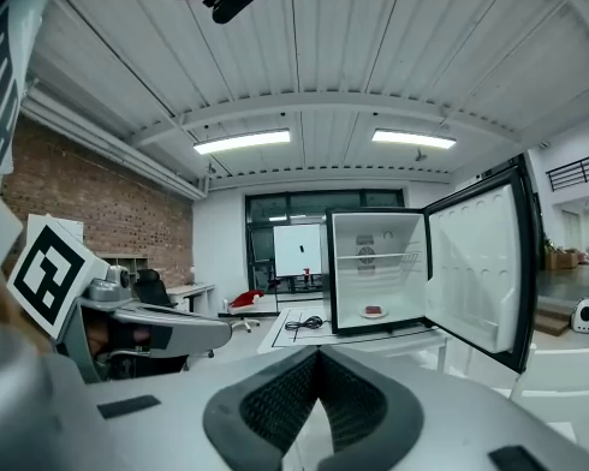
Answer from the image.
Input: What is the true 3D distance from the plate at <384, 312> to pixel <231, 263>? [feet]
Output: Looks like 11.6 feet.
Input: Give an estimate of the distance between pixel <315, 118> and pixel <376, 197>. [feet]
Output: I'd say 8.1 feet.
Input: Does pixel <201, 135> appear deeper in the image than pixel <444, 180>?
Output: No
